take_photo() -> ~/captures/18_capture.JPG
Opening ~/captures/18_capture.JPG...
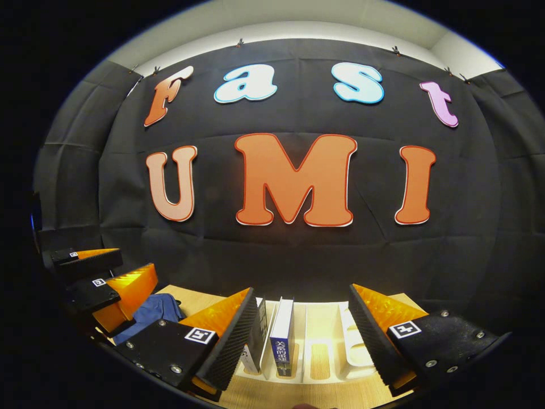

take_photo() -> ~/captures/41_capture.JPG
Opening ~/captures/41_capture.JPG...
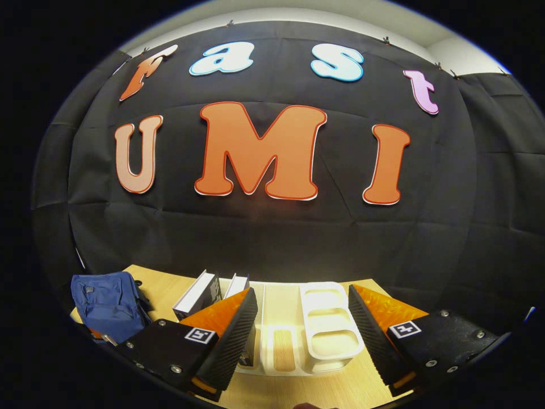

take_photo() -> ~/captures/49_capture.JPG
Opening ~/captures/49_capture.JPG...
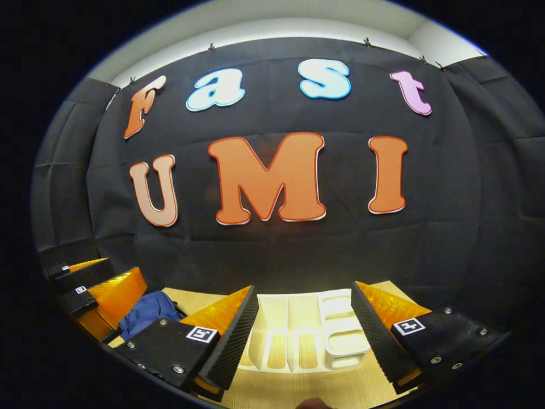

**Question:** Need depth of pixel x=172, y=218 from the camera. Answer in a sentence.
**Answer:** Seen from the camera, pixel x=172, y=218 lies at a depth of 0.668 meters.

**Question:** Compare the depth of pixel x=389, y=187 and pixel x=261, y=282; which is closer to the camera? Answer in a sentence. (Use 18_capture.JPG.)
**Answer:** Looking at pixel x=389, y=187 and pixel x=261, y=282, the camera sits closer to pixel x=389, y=187.

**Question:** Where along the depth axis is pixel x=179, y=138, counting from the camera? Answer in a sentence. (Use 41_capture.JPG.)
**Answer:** The scene depth at pixel x=179, y=138 is 0.496 meters.

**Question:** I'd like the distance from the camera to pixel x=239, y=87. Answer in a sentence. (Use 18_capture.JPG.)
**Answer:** From where the picture was taken, pixel x=239, y=87 is about 0.568 meters away.

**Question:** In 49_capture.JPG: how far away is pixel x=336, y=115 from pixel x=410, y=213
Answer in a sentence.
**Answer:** The 3D distance between pixel x=410, y=213 and pixel x=336, y=115 comes to 0.524 meters.

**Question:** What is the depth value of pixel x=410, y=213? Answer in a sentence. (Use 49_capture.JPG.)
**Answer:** Pixel x=410, y=213 is at a depth of 0.586 meters.

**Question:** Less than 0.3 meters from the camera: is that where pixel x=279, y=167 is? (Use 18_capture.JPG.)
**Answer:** no

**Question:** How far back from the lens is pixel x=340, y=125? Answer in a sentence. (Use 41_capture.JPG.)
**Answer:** Pixel x=340, y=125 sits 0.483 meters from the camera.

